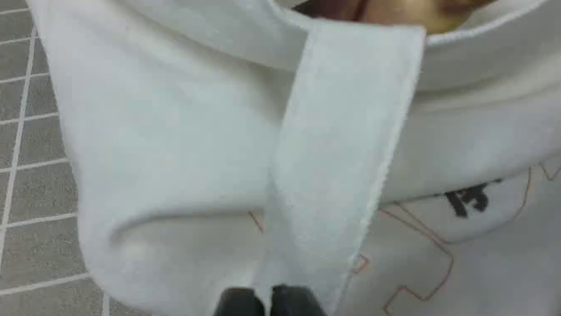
the surface at <40, 174> range from camera: 0.338 m
farther from lens, the surface at <12, 119> or the surface at <17, 2>: the surface at <17, 2>
the surface at <19, 132> depth from viewpoint: 0.361 m
the surface at <19, 132> distance from the surface at <29, 142>: 0.011 m
depth reading for the surface at <29, 142>: 0.355 m
